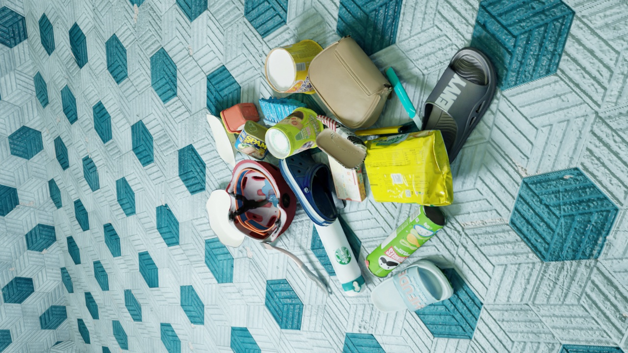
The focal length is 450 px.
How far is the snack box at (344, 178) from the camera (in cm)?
113.1
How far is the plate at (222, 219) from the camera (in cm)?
151.7
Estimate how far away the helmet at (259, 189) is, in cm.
129.3
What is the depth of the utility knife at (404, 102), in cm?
97.5
